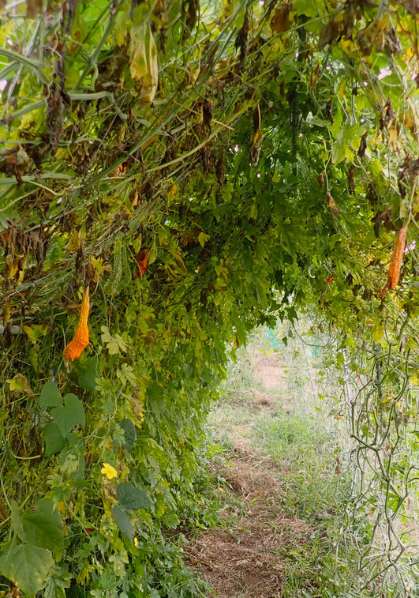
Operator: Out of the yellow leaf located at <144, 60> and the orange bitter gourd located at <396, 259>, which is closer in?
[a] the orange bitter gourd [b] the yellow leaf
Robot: [b] the yellow leaf
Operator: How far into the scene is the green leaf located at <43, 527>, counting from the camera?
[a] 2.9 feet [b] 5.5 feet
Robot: [b] 5.5 feet
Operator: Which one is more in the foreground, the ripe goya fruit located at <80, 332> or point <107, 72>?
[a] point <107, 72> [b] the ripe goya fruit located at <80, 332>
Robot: [a] point <107, 72>
